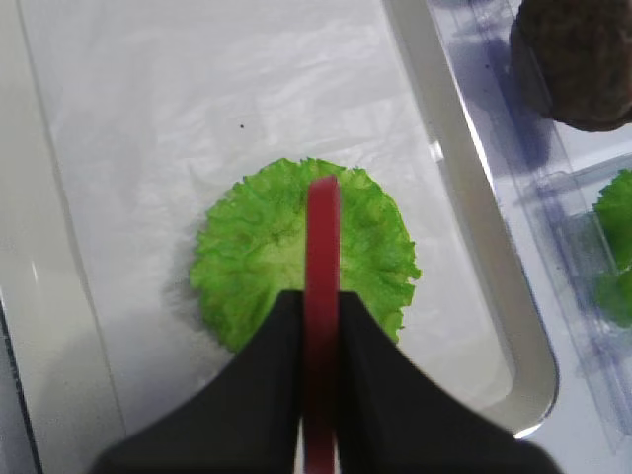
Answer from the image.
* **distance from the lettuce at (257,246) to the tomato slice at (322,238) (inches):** 6
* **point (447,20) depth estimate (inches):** 12
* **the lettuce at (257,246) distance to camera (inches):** 10
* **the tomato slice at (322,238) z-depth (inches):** 4
